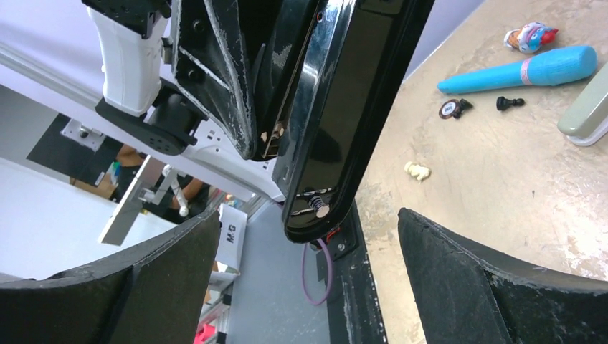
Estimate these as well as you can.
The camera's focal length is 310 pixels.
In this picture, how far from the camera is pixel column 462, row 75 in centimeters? 52.9 centimeters.
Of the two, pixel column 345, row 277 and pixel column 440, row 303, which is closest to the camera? Pixel column 440, row 303.
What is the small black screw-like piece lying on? The wooden tabletop
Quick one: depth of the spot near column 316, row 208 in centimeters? 13.6 centimeters.
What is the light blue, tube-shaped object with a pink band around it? It looks like a marker pen
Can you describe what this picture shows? A tilted close-up view between two black gripper fingers shows a long, shiny black object with a rounded end beside a white and black robot arm, with a blue marker-like object and several small items on a wooden table to the right.
